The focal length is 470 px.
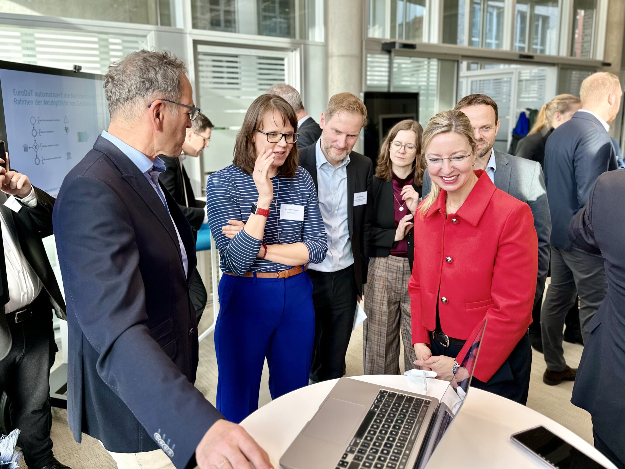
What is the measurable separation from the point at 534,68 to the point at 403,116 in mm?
3913

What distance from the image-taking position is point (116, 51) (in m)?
4.19

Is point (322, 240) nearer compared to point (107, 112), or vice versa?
point (322, 240)

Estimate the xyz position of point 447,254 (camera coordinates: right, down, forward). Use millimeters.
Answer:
(479, 71, 1672)

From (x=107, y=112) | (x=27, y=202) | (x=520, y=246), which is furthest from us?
(x=107, y=112)

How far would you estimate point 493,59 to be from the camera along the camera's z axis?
7.21 meters

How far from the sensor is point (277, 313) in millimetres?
2008

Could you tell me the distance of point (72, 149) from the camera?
9.88 ft

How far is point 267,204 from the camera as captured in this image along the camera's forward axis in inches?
73.4

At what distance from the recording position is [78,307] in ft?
3.21

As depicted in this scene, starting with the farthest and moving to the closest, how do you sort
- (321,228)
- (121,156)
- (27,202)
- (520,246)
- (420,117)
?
(420,117) → (321,228) → (27,202) → (520,246) → (121,156)

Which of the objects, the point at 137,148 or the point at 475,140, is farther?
the point at 475,140

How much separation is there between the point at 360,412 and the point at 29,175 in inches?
91.6

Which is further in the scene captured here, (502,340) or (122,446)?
(502,340)

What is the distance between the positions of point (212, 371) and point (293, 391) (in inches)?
83.2

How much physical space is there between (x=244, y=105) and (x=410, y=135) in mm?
2828

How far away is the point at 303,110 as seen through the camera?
12.0 ft

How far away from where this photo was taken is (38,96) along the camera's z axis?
2629 millimetres

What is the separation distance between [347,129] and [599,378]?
1538 millimetres

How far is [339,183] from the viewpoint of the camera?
2537 millimetres

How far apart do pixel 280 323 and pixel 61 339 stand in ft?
7.84

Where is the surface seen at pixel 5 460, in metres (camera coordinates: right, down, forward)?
(-0.54, 0.40, 0.84)

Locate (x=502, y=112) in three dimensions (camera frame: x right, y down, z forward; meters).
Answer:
(3.54, -2.27, 8.82)
